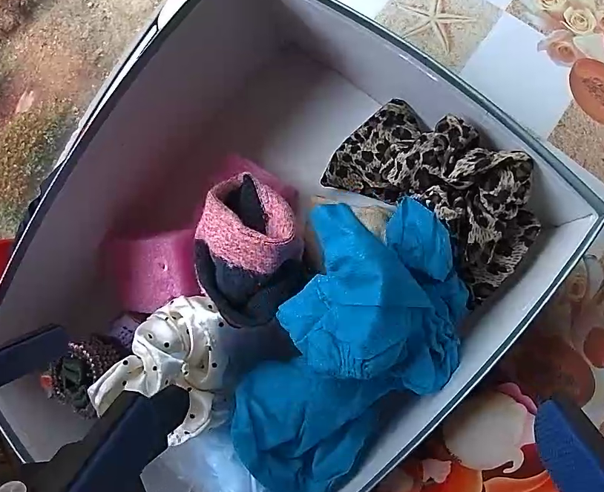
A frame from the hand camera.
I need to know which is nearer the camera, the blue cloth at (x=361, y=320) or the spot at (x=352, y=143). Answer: blue cloth at (x=361, y=320)
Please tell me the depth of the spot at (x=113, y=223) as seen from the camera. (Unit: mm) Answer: 270
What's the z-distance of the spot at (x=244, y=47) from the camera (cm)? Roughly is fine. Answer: 25
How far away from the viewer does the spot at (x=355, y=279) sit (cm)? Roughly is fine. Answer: 17
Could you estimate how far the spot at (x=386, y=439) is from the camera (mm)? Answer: 185
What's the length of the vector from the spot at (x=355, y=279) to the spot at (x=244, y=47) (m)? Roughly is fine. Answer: 0.16
